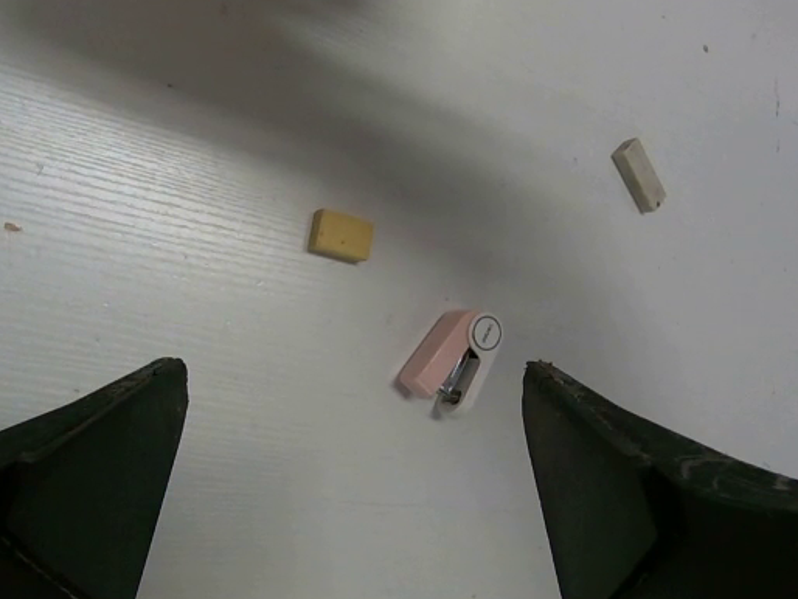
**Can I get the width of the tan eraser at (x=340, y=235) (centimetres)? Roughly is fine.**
around 3 cm

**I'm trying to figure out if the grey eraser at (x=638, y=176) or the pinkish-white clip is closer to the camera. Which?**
the pinkish-white clip

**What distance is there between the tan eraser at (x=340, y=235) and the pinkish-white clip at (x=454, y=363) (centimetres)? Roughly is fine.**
around 10 cm

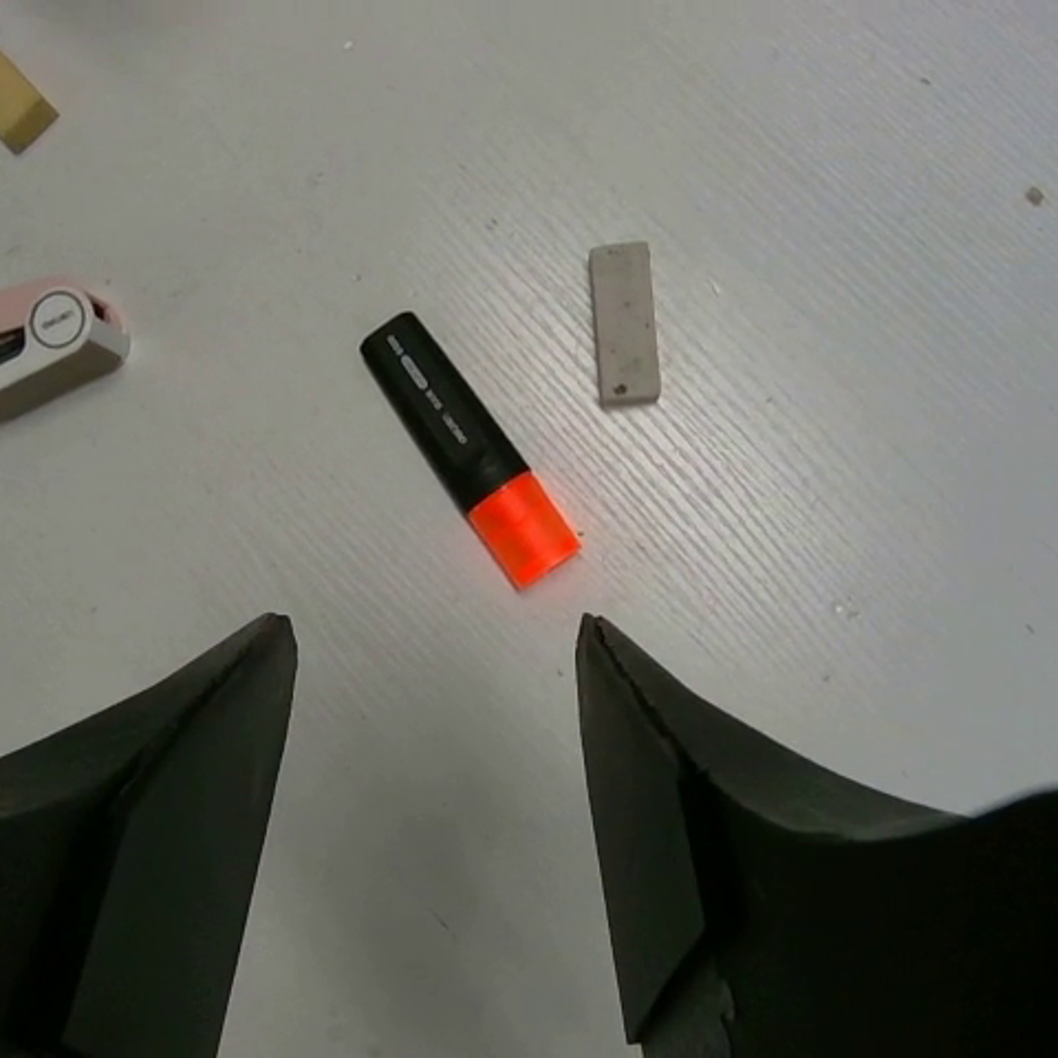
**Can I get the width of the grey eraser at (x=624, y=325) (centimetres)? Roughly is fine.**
around 2 cm

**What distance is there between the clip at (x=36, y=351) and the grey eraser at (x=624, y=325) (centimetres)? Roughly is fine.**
around 21 cm

